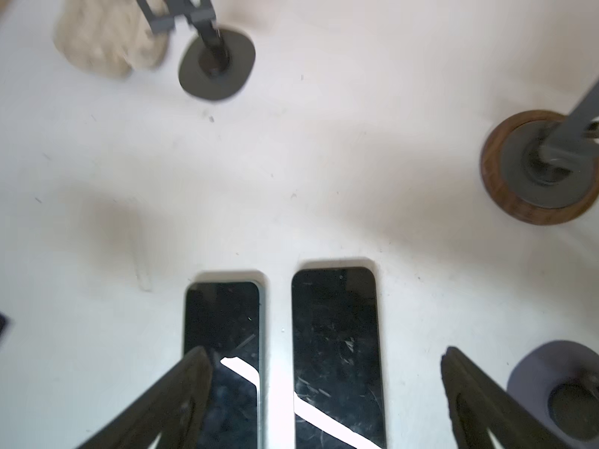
1. How much greater is the camera distance to the spot at pixel 470,101 than to the spot at pixel 575,406? A rough figure will do.
2 in
2. In three-dimensional space, how far apart are the spot at pixel 394,306 and the purple phone stand seen at 564,392? A rough figure will do.
5 in
3. What's the depth of the spot at pixel 48,185 in this frame? A rough figure will do.
11 in
